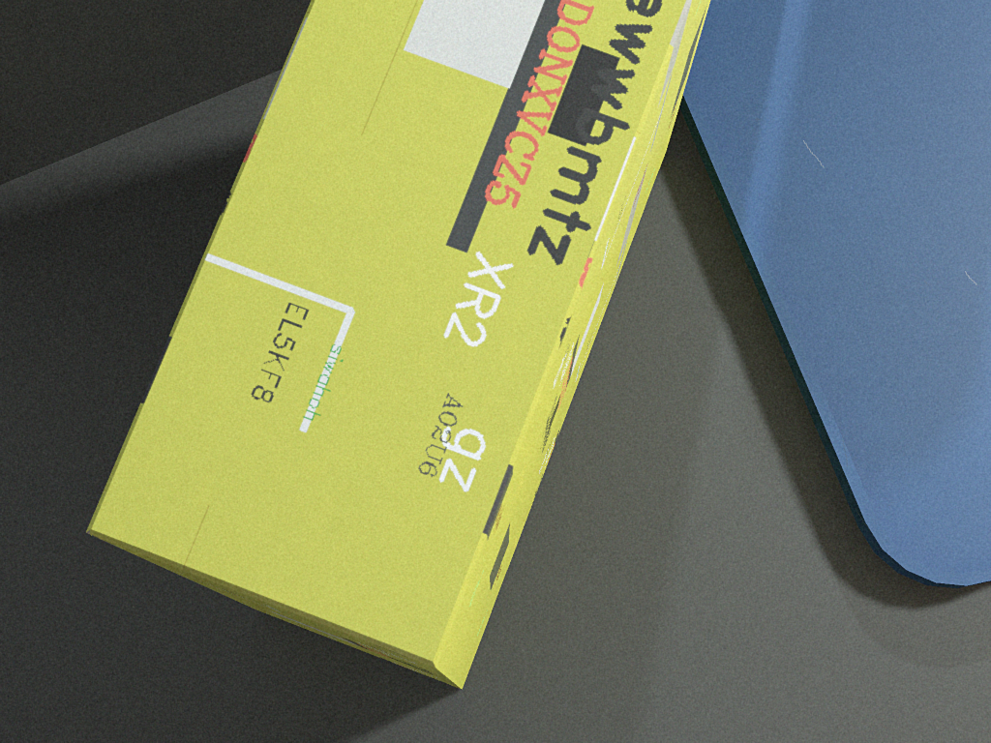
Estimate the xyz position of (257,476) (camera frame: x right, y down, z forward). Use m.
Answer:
(-0.038, 0.017, 0.297)

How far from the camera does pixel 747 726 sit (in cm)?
49.9

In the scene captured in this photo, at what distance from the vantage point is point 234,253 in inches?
11.96

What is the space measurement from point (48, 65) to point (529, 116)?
202mm

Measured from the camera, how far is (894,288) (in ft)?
1.70

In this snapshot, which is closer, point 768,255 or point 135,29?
point 135,29

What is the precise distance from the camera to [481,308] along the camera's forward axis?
0.30 metres

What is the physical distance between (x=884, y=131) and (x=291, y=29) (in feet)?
0.56

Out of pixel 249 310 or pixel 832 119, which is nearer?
pixel 249 310

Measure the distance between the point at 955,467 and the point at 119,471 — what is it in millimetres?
284

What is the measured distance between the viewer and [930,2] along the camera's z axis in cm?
53.4

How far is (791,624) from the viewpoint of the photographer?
0.50 metres

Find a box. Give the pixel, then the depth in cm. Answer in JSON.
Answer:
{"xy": [401, 312], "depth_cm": 30.2}

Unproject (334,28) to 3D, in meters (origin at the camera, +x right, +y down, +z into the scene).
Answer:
(-0.027, -0.058, 0.311)

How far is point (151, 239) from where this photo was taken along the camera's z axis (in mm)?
524

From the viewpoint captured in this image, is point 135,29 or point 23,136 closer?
point 135,29

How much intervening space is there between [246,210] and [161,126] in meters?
0.24

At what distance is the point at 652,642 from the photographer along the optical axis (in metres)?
0.50
